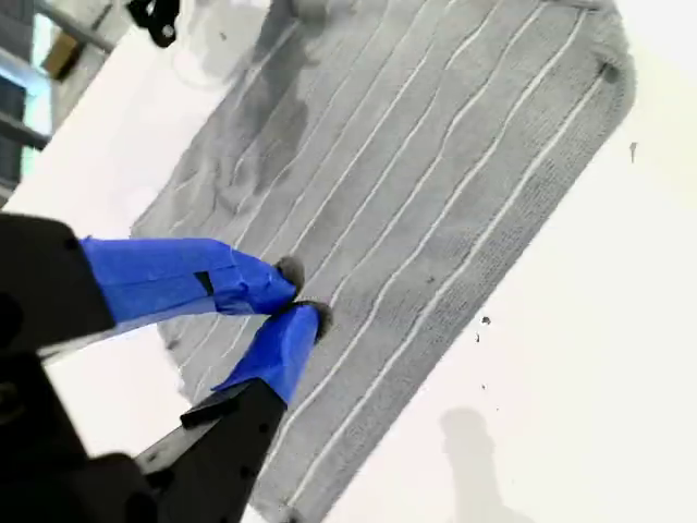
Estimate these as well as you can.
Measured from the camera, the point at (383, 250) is 24.2 centimetres away.
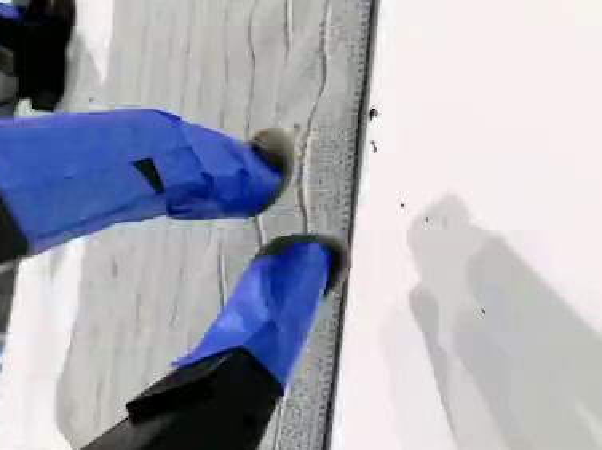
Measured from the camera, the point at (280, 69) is 21.8 centimetres away.
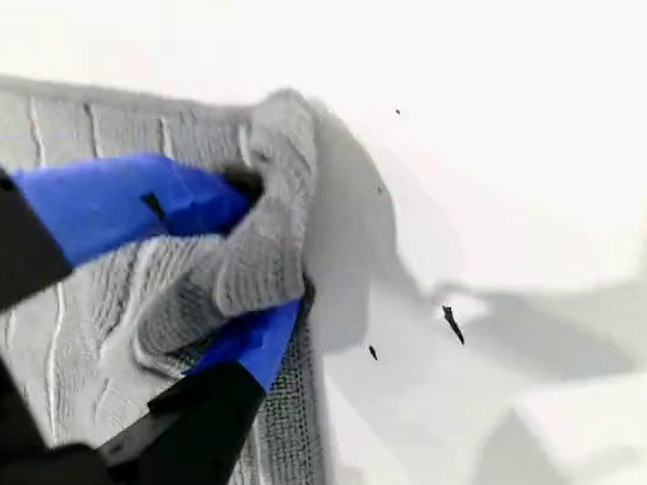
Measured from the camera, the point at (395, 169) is 12.1 centimetres away.
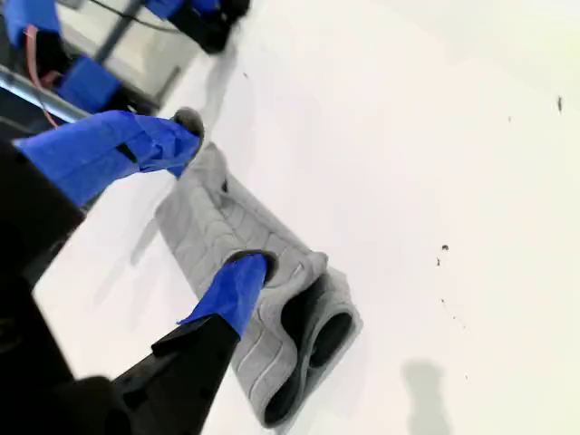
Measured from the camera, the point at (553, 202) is 18.2 centimetres away.
